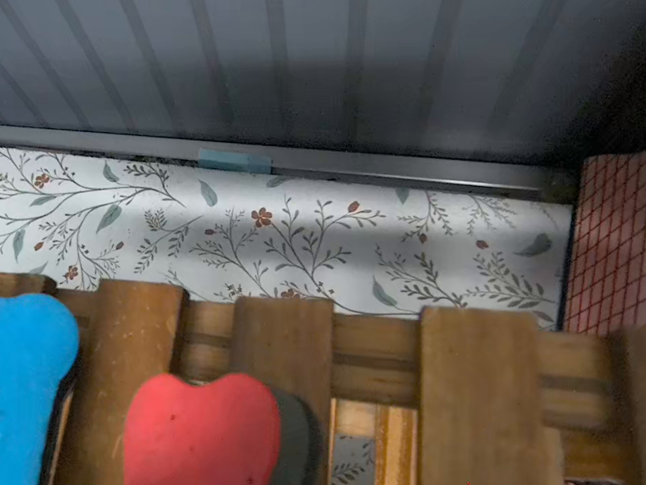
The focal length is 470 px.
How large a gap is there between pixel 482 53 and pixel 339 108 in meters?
0.111

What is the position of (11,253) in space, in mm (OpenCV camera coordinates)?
(-310, 8, 421)

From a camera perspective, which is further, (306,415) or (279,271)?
(279,271)

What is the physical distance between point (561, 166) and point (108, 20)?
14.96 inches

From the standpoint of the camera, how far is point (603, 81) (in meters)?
0.373

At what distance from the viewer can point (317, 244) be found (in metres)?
0.421

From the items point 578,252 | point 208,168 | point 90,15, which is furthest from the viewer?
point 208,168

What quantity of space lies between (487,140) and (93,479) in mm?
402

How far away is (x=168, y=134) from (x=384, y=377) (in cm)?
42.8

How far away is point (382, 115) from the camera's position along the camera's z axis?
424 mm

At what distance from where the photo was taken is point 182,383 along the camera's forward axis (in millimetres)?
93

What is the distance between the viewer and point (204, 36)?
367 millimetres

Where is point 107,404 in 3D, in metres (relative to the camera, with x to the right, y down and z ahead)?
(-0.053, 0.037, 0.106)

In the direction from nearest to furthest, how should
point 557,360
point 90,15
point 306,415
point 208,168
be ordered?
point 306,415 → point 557,360 → point 90,15 → point 208,168

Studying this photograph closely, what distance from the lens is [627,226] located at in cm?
34.9

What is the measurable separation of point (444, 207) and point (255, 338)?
1.114 feet

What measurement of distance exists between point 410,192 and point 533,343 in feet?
1.079

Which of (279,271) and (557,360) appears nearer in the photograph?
(557,360)

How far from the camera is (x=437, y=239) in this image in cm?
42.1

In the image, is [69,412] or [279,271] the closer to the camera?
[69,412]

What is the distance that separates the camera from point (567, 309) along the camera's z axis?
1.283ft

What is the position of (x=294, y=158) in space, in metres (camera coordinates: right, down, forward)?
(-0.032, -0.072, 0.459)

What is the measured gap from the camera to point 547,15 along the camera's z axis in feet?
1.095
